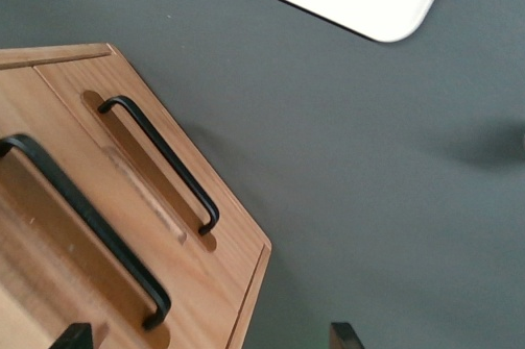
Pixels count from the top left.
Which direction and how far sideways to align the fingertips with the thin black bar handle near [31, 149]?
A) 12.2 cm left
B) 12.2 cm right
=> A
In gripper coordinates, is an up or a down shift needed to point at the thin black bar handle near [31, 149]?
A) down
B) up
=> B
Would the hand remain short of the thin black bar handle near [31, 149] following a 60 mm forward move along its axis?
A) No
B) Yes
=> B
